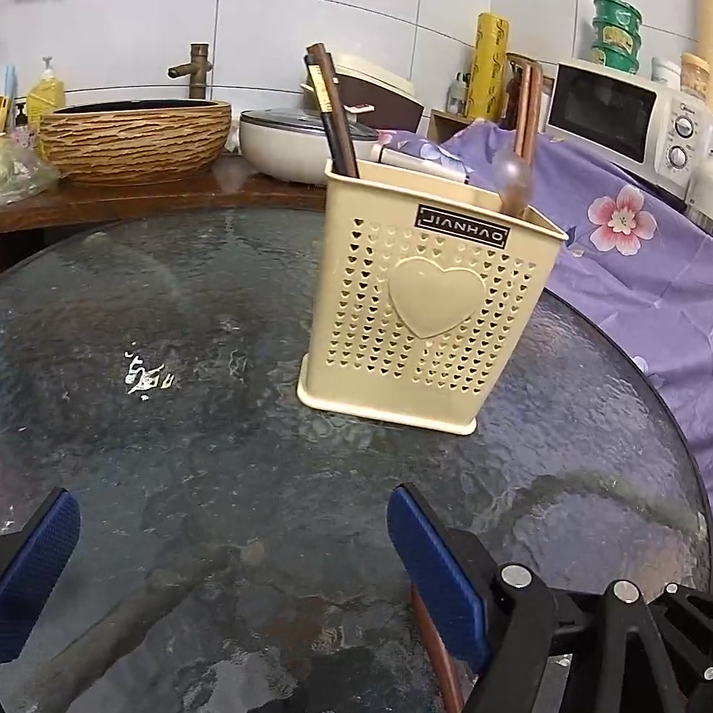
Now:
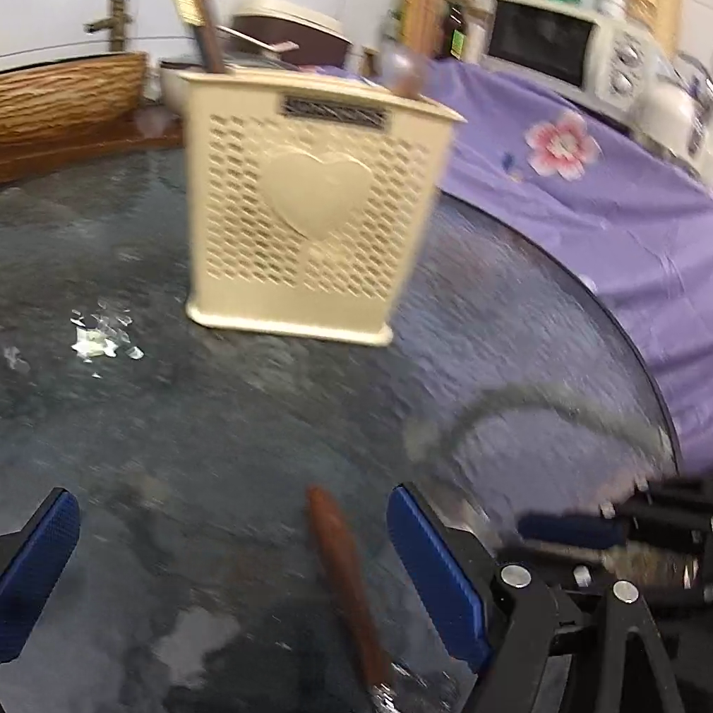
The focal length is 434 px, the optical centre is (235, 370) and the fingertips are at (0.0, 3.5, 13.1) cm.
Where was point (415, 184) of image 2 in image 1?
[520, 296]
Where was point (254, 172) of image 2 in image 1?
[383, 274]
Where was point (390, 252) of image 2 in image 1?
[490, 355]
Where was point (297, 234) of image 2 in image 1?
[411, 333]
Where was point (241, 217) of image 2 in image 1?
[364, 314]
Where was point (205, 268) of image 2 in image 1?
[323, 357]
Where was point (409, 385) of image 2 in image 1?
[489, 473]
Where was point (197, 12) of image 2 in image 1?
[328, 98]
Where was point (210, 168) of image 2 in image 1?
[345, 268]
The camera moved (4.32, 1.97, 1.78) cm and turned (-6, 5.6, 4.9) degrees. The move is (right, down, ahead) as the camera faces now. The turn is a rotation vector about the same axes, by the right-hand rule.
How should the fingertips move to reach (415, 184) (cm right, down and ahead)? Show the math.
Same point in image 1: (520, 296)
Lens distortion: too large to triangulate
Depth by eye ≈ 19.8 cm
Right of the camera ≈ 9.4 cm
Down from the camera ≈ -9.7 cm
Offset = (right, down, depth) - fingertips = (9.4, -9.7, 19.8) - (0.0, 3.5, 13.1) = (9.4, -13.2, 6.7) cm
Between the fingers? no
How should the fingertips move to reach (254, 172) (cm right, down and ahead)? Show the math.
Same point in image 1: (383, 274)
Lens distortion: too large to triangulate
Depth by eye ≈ 20.4 cm
Right of the camera ≈ 1.0 cm
Down from the camera ≈ -10.0 cm
Offset = (right, down, depth) - fingertips = (1.0, -10.0, 20.4) - (0.0, 3.5, 13.1) = (1.0, -13.5, 7.3) cm
Between the fingers? no
